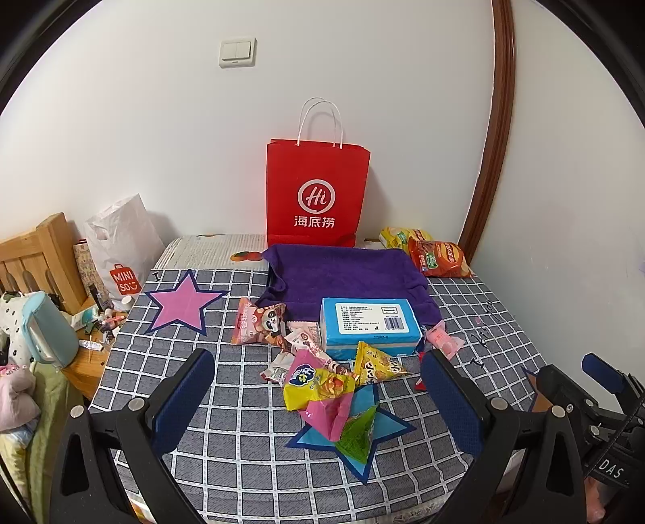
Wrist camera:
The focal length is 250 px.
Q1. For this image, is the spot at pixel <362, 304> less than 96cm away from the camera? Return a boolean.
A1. true

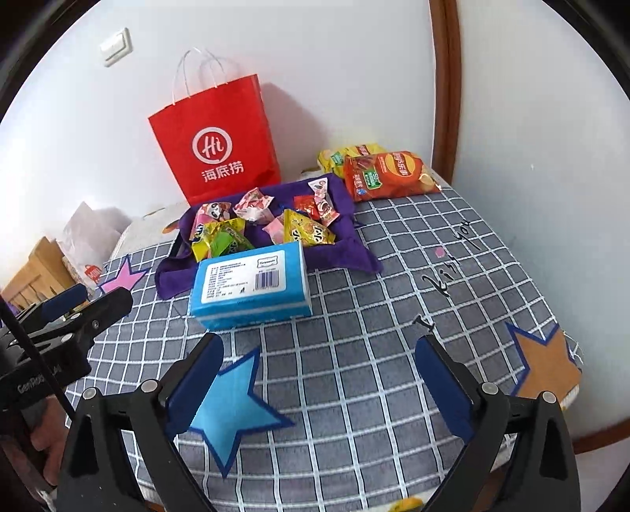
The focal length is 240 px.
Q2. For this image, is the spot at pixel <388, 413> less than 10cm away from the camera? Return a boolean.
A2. false

